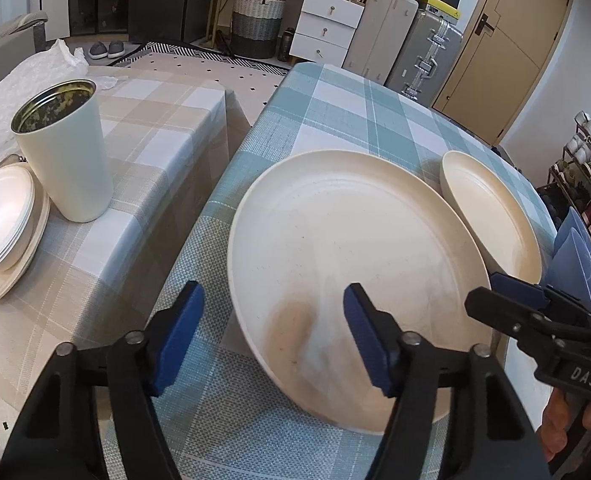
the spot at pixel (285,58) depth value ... 174 cm
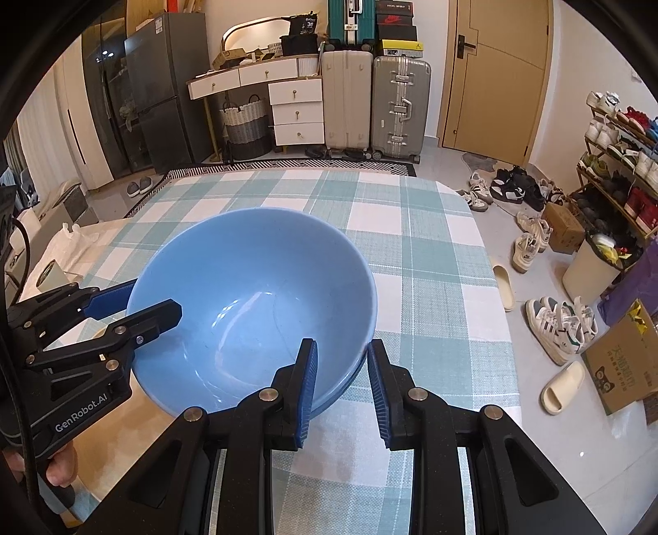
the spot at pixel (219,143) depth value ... 183 cm
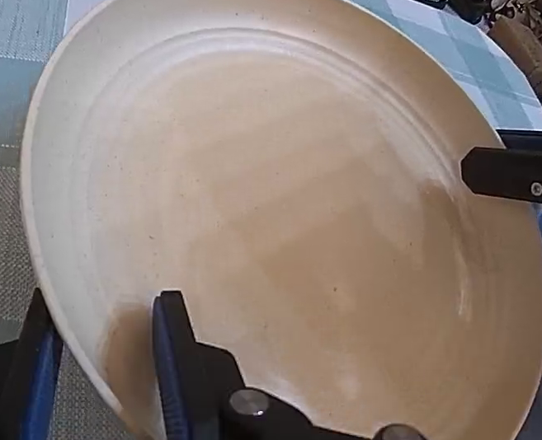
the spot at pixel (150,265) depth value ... 15 cm
